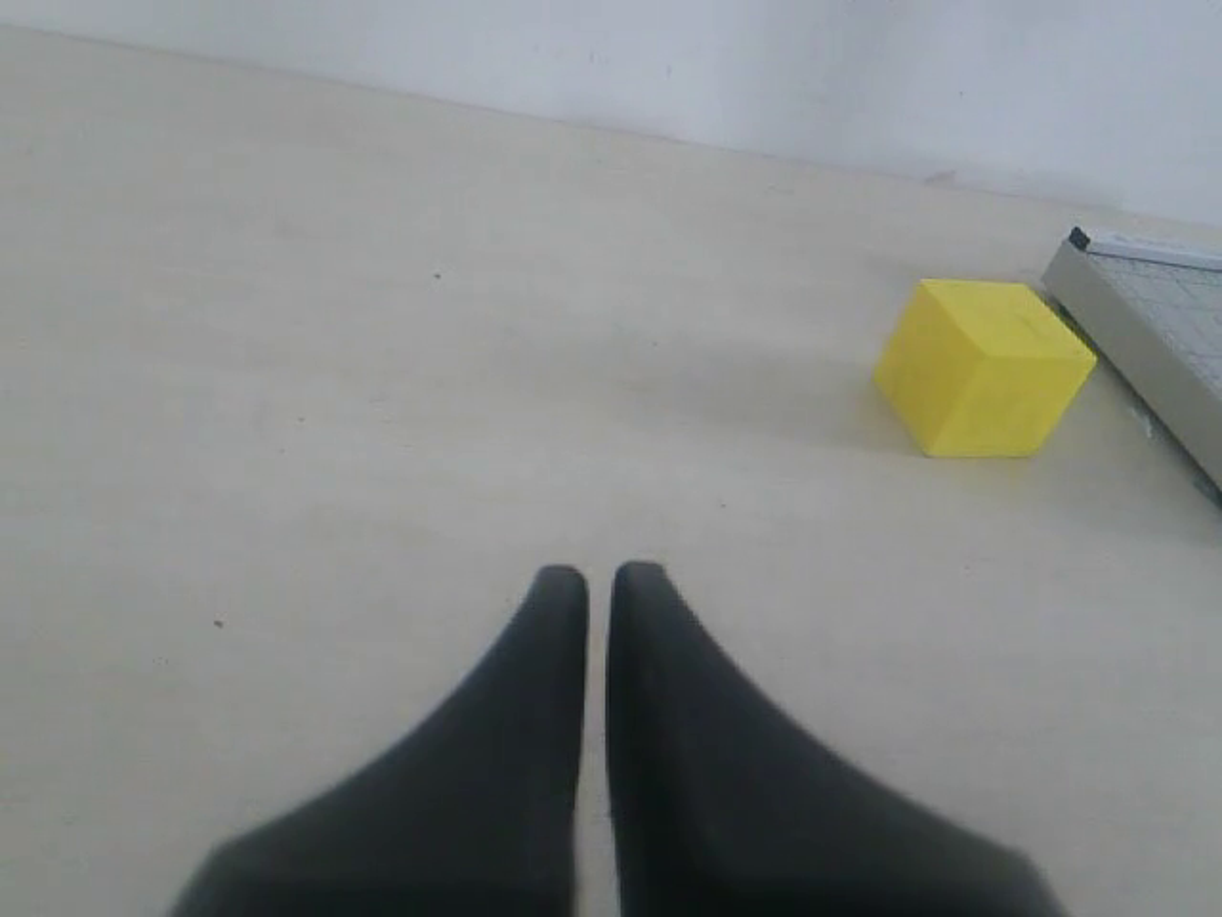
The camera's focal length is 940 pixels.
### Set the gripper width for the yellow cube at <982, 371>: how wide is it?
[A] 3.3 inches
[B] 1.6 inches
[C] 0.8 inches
[A]

